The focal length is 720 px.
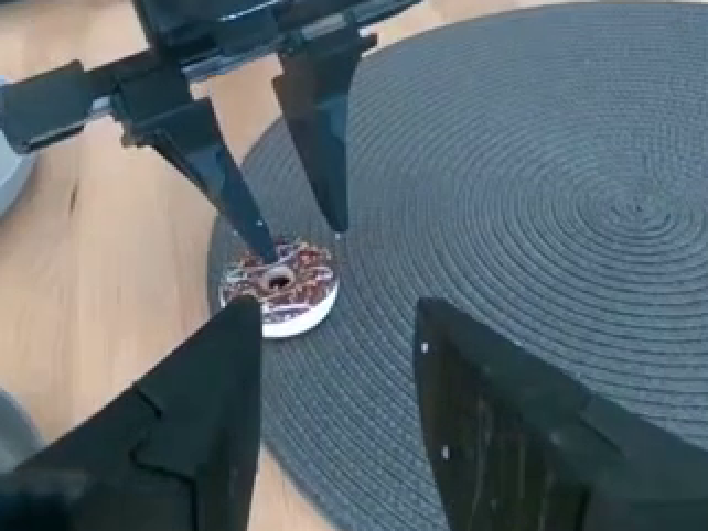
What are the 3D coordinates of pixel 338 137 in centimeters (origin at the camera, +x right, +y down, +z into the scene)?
(-0.7, -5.2, 29.0)

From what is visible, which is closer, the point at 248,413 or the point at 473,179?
the point at 248,413

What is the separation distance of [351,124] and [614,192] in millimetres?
134

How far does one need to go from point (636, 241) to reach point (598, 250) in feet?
0.05

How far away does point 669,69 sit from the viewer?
1.276 ft

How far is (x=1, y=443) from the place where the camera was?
25.8 cm

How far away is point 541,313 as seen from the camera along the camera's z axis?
0.29 metres

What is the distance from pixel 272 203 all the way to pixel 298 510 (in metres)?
0.15

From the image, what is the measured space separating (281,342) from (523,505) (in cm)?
21.8

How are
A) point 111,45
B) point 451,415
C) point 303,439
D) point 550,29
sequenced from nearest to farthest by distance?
point 451,415, point 303,439, point 550,29, point 111,45

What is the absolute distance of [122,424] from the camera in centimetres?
6.6

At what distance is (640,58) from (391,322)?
22.2 cm

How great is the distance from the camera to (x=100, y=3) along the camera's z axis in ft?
1.74

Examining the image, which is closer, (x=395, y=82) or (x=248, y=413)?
(x=248, y=413)

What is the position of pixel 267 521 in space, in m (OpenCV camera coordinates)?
(-0.029, 0.084, 0.239)

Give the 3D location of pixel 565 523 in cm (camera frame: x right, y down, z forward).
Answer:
(1.9, 2.3, 6.8)

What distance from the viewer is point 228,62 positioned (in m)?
0.27

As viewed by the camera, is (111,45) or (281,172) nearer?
(281,172)

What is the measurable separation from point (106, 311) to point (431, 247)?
0.473 feet

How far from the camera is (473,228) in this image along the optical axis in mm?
323

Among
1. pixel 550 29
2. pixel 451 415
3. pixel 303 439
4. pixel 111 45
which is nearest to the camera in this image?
pixel 451 415

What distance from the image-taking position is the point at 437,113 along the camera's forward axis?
1.260ft

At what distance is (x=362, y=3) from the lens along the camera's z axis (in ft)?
0.92
